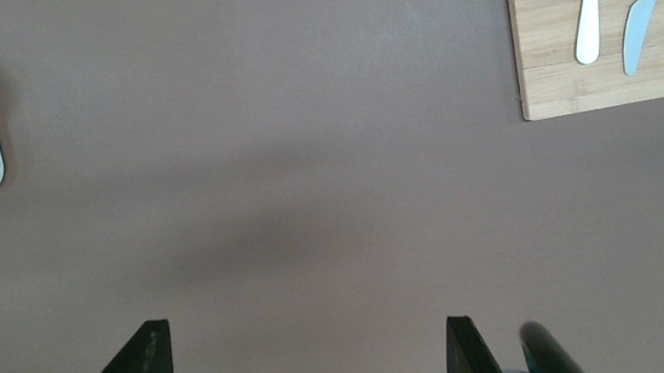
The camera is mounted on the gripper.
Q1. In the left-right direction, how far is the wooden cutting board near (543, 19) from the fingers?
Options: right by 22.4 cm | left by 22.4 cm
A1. right by 22.4 cm

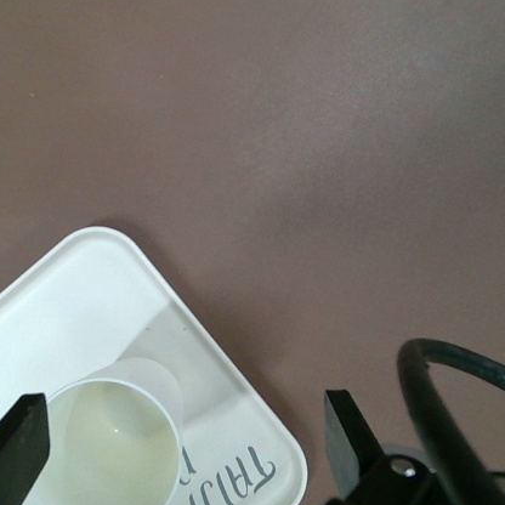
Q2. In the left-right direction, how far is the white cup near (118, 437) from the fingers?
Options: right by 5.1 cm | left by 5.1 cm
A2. left by 5.1 cm

